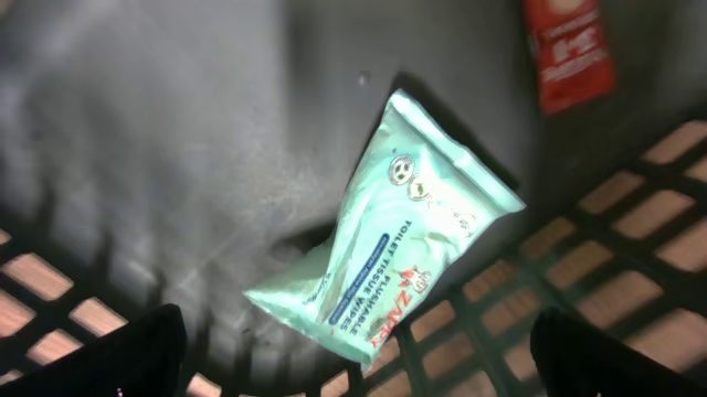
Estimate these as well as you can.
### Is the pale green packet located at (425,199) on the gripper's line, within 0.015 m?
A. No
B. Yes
A

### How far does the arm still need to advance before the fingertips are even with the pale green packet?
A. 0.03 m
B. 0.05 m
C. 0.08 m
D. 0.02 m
C

